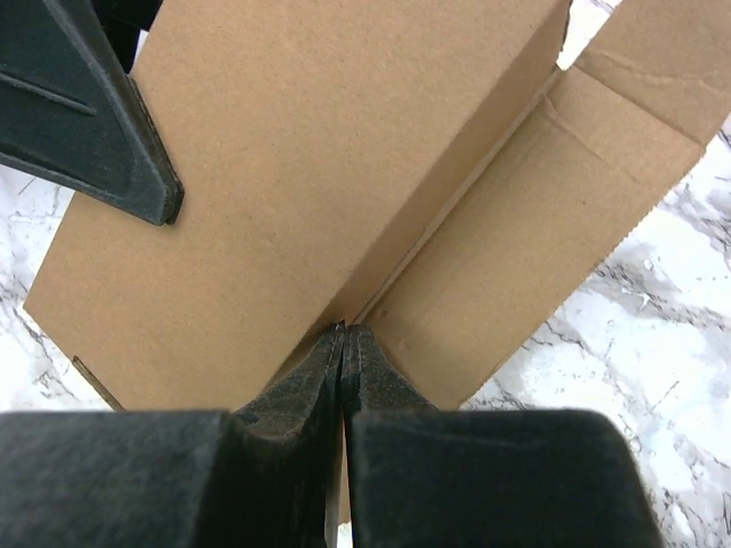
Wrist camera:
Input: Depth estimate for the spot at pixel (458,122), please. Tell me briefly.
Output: 105 mm.
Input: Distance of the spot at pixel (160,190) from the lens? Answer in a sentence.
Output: It's roughly 129 mm from the lens.
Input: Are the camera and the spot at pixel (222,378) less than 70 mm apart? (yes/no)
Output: No.
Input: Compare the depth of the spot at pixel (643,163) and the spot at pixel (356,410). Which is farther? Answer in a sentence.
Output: It would be the spot at pixel (643,163).
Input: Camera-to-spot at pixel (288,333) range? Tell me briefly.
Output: Close to 128 mm.
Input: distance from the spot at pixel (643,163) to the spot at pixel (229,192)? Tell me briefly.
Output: Around 120 mm.
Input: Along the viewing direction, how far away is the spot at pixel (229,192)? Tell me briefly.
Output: Around 127 mm.
